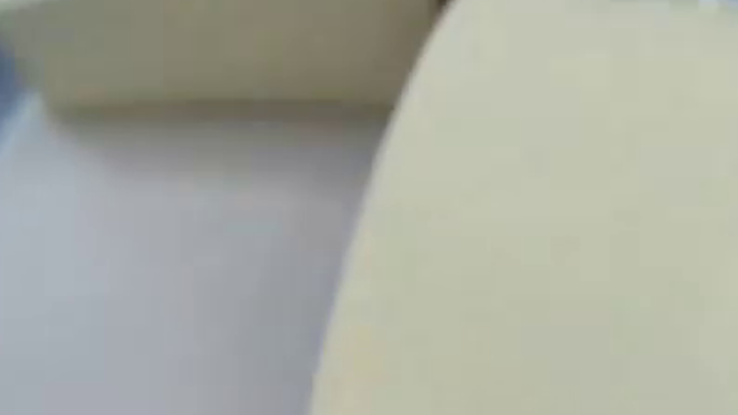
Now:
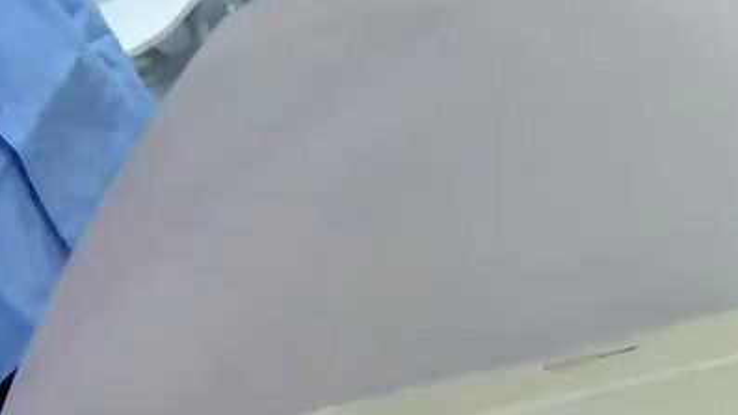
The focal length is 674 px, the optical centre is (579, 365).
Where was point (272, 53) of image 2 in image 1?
out of view
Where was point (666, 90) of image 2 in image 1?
out of view
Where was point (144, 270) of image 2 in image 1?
out of view
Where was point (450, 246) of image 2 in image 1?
out of view
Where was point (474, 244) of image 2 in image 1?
out of view
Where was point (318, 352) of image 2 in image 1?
out of view
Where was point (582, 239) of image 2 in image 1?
out of view
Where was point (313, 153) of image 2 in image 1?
out of view
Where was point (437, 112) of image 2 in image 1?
out of view
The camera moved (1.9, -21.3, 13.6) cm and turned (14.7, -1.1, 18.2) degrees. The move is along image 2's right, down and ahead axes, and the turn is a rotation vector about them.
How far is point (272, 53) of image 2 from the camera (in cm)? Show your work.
Match in image 1: out of view, so can't triangulate
Depth by eye ≈ 56.2 cm
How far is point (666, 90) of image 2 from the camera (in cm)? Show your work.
Match in image 1: out of view, so can't triangulate
Depth by eye ≈ 40.7 cm
